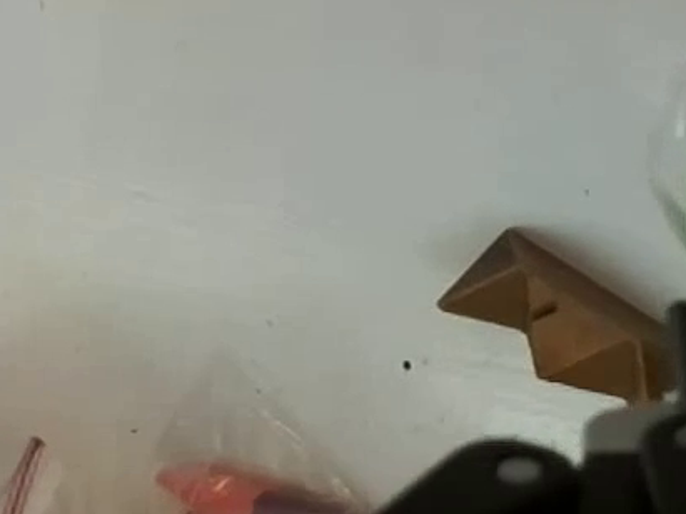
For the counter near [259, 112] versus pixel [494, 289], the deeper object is the counter near [259, 112].
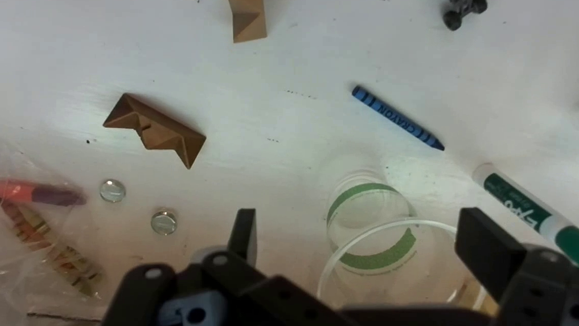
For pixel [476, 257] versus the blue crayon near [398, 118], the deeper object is the blue crayon near [398, 118].
